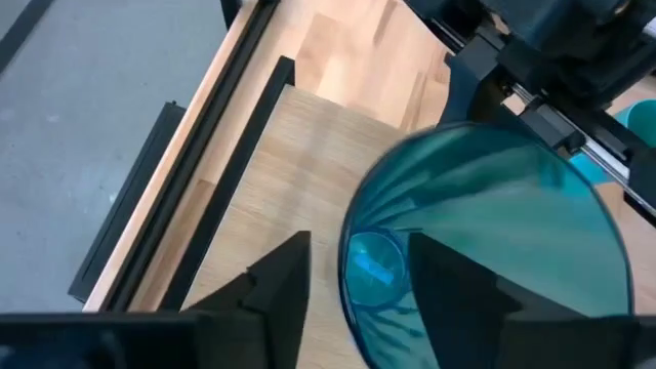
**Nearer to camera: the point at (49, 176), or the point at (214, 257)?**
That's the point at (214, 257).

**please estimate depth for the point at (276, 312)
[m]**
Roughly 0.06m.

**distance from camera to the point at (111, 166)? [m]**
Around 1.22m.

